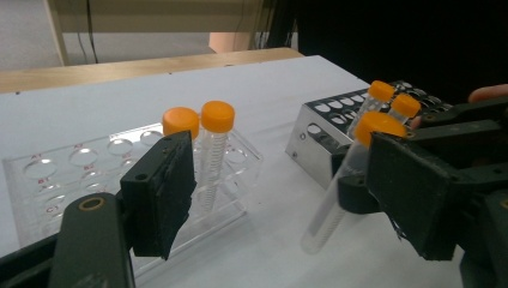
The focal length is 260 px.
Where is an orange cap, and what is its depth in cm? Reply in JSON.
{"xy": [217, 111], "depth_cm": 16.1}
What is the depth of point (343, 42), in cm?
126.9
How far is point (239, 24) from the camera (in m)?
1.71
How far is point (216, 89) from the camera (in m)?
0.42
